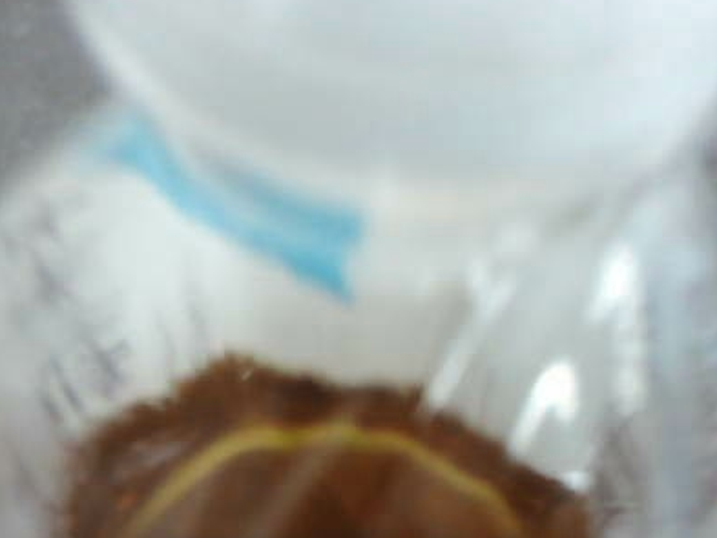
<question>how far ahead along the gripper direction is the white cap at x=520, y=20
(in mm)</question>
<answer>368 mm in the pointing direction.</answer>
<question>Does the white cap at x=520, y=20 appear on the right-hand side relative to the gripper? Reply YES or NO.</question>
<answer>YES</answer>
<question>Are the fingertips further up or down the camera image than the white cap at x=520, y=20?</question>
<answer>The fingertips are further down in the camera image.</answer>
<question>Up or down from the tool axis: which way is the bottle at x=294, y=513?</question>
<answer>You'd move down.</answer>
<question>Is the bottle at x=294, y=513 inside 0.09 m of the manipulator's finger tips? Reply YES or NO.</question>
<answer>YES</answer>
